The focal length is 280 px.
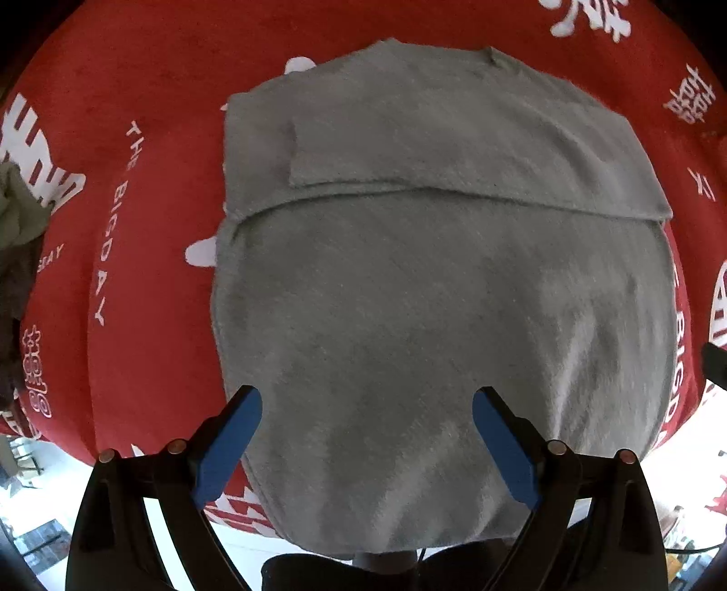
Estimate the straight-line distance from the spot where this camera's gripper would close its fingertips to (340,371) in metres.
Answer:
0.030

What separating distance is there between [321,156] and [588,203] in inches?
7.59

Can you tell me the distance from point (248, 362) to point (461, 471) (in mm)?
152

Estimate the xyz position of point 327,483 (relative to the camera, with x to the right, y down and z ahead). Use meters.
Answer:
(-0.024, 0.115, 0.158)

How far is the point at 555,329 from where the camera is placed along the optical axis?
0.147 metres

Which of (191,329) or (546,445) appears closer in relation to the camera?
(546,445)

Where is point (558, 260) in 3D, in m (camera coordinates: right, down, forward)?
(0.129, -0.033, 0.150)

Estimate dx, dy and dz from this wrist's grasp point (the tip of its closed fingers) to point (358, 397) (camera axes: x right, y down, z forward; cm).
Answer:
(-0.3, 1.6, 2.5)

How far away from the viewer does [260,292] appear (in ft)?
0.541

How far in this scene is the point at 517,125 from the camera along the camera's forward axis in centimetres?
15.4

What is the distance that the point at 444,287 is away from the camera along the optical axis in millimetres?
156

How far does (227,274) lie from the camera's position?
16.5 cm

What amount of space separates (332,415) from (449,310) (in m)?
0.092

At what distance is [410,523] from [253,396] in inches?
6.02

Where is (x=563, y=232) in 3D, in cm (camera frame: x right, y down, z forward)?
(13.8, -5.3, 15.2)

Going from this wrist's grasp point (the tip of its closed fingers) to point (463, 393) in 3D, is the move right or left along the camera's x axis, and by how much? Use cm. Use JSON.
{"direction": "right", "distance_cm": 5.7}

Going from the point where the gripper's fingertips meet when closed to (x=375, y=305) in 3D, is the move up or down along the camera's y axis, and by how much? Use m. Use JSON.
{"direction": "up", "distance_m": 0.037}

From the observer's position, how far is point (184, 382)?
17.9cm

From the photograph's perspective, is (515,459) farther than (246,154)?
No

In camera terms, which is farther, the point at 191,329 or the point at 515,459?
the point at 191,329

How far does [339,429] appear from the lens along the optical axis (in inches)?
6.15

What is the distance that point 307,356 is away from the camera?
15.9 cm

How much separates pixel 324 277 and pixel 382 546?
213mm

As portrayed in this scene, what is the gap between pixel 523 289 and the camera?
0.151 m

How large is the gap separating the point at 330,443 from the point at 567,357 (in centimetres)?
16.2
